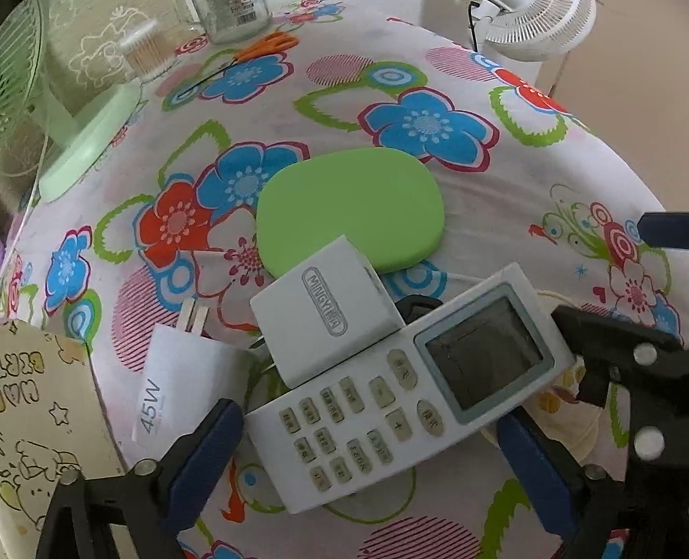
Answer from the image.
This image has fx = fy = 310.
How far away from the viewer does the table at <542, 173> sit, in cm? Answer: 15 centimetres, roughly.
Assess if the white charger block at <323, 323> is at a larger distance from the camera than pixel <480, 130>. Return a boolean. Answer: false
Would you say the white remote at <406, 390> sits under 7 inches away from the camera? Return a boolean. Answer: true
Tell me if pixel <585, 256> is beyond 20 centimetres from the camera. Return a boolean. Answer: false
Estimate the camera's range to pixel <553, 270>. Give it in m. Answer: The depth is 0.13 metres.
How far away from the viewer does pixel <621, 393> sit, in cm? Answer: Maybe 10 centimetres.
